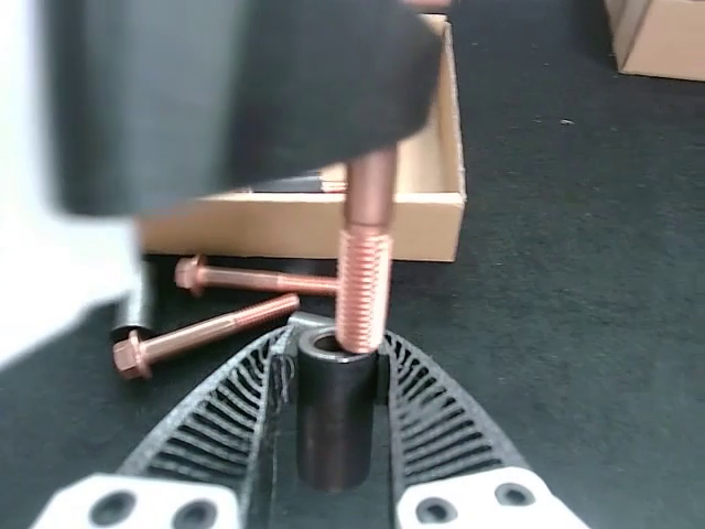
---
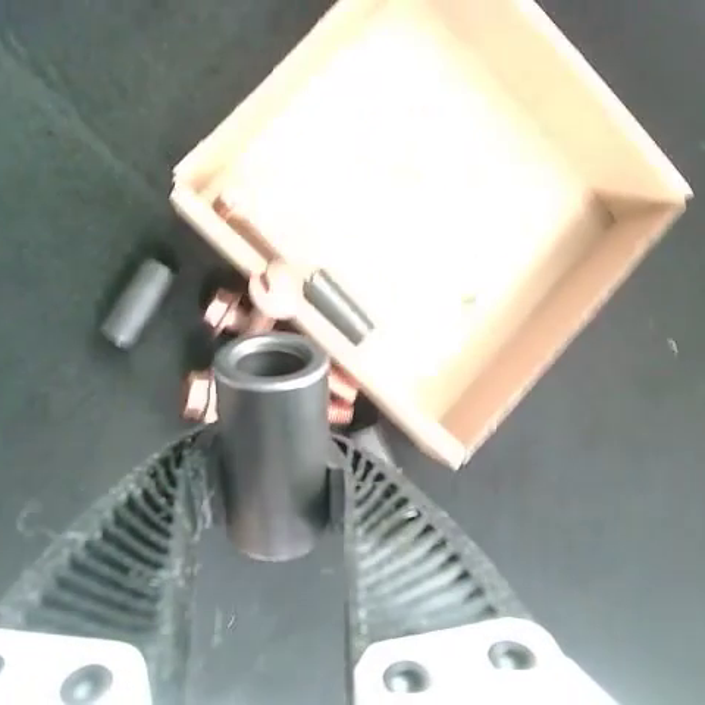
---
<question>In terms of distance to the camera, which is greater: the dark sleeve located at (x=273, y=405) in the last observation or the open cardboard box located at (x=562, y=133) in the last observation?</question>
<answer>the open cardboard box</answer>
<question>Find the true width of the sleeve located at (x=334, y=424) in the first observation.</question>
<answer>1.9 cm</answer>
